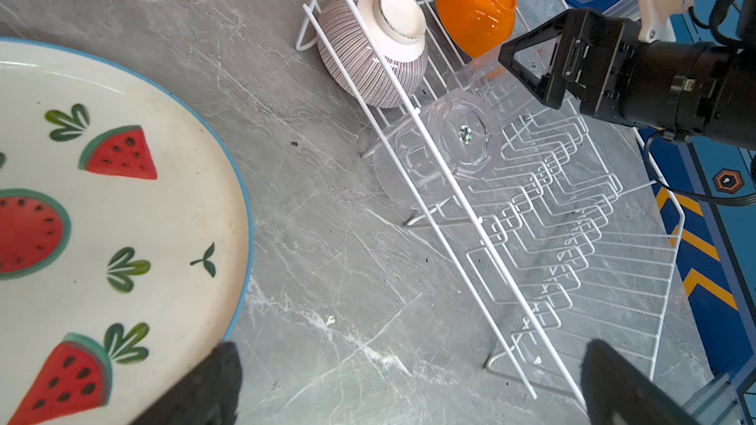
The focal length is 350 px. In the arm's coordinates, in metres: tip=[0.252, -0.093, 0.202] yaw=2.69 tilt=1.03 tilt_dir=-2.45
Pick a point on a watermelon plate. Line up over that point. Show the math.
Watermelon plate: pixel (61, 233)
Spot straight below the gripper: (248, 347)
Gap right in the image ≈ -0.105 m
Gap up in the image ≈ 0.051 m
Image right, in the arm's axes = (cos(yaw), sin(yaw)) = (cos(2.69), sin(2.69)) = (-0.900, 0.436)
Image up, in the arm's axes = (-sin(yaw), cos(yaw)) = (-0.436, -0.900)
Move = gap right × image right + gap up × image up = -0.105 × (-0.900, 0.436) + 0.051 × (-0.436, -0.900) = (0.072, -0.092) m
New position = tip + move = (0.252, -0.093) + (0.072, -0.092) = (0.324, -0.185) m
Distance to move = √(0.072² + (-0.092)²) = 0.117 m
Lined up before moving (within 0.02 m)? 0.117 ≥ 0.02, so no
